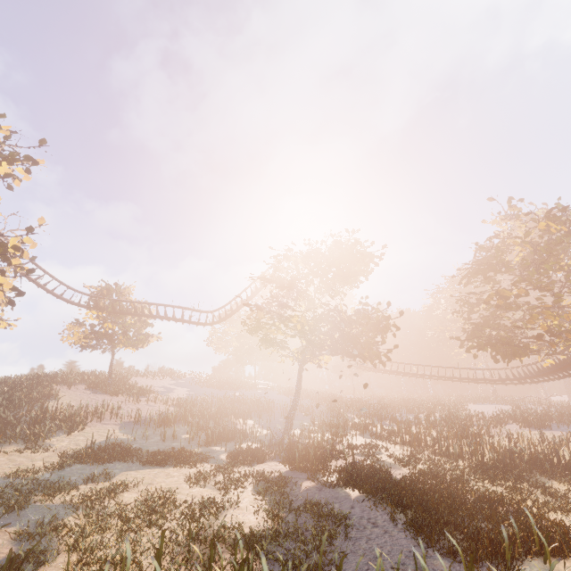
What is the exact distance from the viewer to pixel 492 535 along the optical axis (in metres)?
8.12

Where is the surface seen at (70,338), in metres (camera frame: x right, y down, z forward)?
(-22.99, 5.69, 30.59)

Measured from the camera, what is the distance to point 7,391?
81.7 ft

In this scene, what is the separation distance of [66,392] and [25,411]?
26.7 feet

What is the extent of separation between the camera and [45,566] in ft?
23.3

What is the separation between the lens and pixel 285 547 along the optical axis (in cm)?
809

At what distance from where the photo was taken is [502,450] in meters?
18.6

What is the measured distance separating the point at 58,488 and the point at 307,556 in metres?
10.7

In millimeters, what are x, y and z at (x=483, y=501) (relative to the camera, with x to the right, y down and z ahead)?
(7652, 8377, 11055)

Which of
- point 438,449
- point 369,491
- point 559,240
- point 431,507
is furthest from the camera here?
point 559,240

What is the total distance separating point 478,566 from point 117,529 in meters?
9.75

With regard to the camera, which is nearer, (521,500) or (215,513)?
(215,513)

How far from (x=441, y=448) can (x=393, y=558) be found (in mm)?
12992

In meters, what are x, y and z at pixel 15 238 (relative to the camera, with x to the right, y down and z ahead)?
(-14.87, -2.58, 15.73)

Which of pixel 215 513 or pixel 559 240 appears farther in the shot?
pixel 559 240

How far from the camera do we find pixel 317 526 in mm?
9273

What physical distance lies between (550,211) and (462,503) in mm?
22164

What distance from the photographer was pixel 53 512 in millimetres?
9797

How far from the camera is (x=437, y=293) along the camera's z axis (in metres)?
58.0

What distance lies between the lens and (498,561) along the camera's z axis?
7.53 meters

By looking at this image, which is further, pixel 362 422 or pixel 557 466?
pixel 362 422

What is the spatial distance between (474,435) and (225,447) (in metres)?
17.5

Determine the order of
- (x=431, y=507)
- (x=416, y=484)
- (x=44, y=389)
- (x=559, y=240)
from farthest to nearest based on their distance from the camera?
(x=44, y=389)
(x=559, y=240)
(x=416, y=484)
(x=431, y=507)
